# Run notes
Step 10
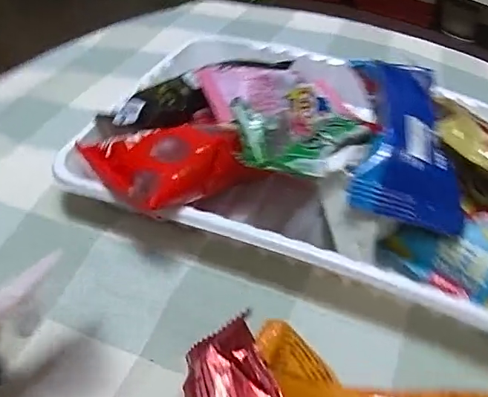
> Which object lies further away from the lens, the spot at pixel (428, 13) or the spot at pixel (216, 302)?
The spot at pixel (428, 13)
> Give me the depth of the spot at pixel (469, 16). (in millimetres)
1577 millimetres
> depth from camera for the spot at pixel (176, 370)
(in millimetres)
178 millimetres
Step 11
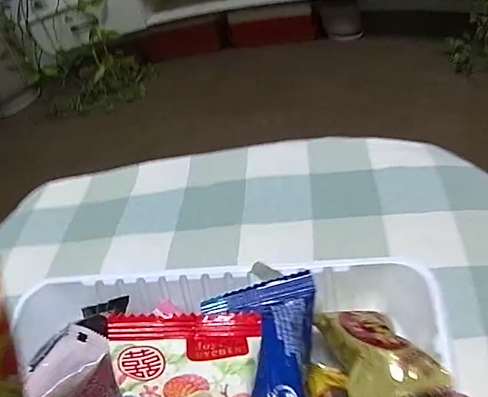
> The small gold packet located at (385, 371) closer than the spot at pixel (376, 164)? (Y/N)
Y
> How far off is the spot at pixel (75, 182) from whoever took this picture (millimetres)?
441 millimetres
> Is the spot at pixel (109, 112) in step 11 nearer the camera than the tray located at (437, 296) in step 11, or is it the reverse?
The tray located at (437, 296) in step 11
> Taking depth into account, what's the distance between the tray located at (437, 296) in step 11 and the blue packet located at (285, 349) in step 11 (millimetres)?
100 millimetres
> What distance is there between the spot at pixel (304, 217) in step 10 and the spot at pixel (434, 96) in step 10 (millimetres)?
99 millimetres
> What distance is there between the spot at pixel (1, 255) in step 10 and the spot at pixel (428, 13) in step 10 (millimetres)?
1855 millimetres
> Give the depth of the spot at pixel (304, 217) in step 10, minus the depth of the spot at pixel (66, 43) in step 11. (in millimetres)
-1487 millimetres
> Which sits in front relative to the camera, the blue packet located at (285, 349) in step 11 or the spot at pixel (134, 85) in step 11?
The blue packet located at (285, 349) in step 11
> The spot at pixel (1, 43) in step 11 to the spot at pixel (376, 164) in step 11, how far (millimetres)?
1908 millimetres
